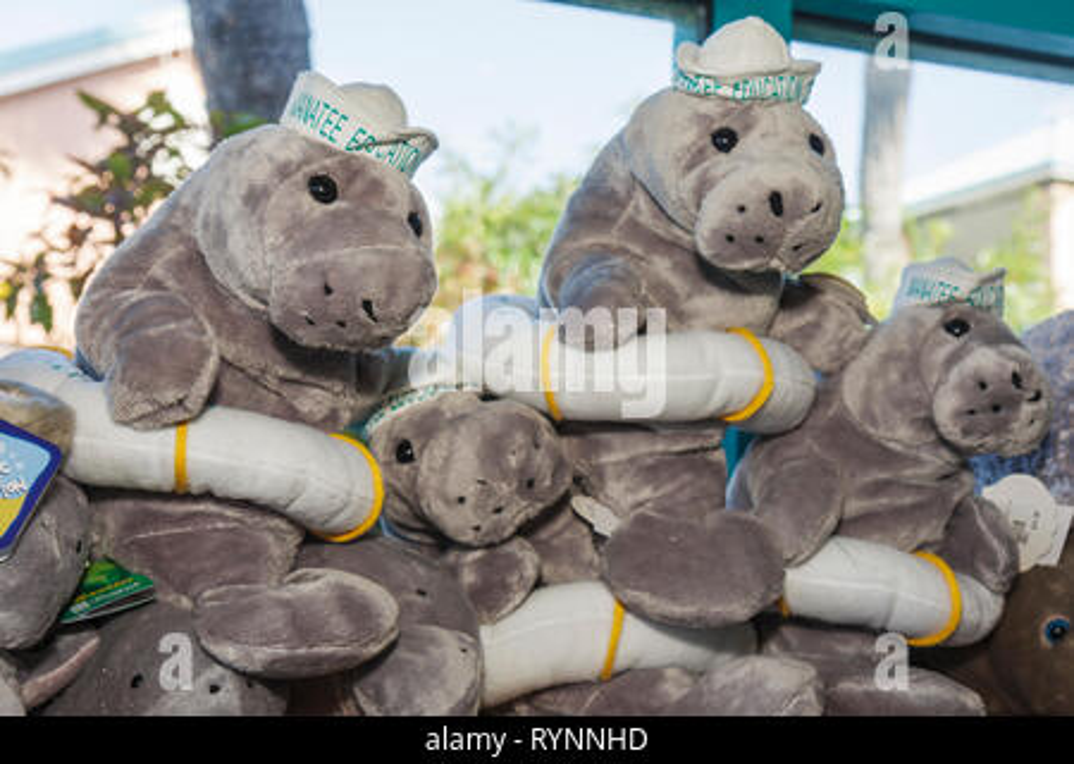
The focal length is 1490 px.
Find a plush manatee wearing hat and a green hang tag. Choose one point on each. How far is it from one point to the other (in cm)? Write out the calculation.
Plush manatee wearing hat: pixel (263, 344), depth ≈ 70.9 cm
Green hang tag: pixel (108, 593), depth ≈ 65.3 cm
Offset in the image plane ≈ 12.5 cm
Depth offset = 70.9 - 65.3 = 5.6 cm
Straight-line distance = sqrt(offset in the image plane^2 + depth offset^2) = sqrt(12.5^2 + 5.6^2) = 13.7 cm
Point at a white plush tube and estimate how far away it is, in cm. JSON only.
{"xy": [631, 373], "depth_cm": 72.3}
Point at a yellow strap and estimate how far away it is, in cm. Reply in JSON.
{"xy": [375, 495], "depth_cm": 70.6}
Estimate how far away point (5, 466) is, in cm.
61.8
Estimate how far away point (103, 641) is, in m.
0.671
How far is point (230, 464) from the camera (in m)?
0.652
